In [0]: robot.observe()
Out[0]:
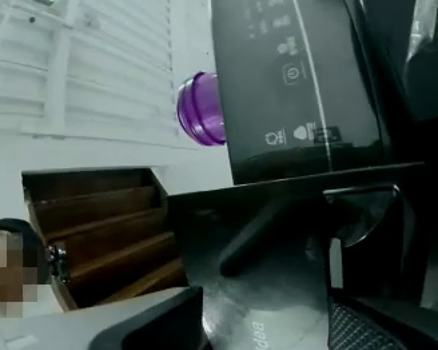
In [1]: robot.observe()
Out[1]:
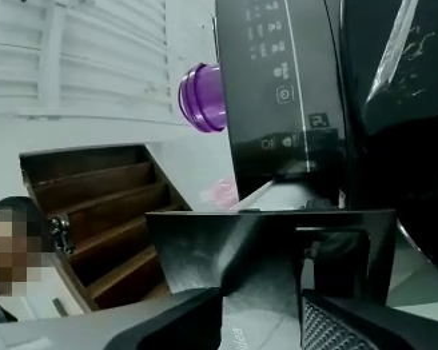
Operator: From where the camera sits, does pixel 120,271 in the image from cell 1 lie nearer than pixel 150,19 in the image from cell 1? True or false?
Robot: true
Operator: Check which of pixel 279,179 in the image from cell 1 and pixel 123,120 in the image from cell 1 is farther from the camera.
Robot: It's pixel 123,120 in the image from cell 1.
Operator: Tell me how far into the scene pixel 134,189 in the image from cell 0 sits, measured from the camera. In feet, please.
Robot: About 6 feet.
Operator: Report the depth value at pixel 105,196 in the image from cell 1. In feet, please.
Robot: 5 feet, roughly.
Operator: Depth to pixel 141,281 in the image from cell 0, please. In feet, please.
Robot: Estimated at 4 feet.
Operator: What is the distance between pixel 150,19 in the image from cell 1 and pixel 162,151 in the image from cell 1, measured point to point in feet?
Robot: I get 6 feet.
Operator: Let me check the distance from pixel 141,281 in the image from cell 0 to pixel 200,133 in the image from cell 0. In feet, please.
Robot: Best guess: 4 feet.
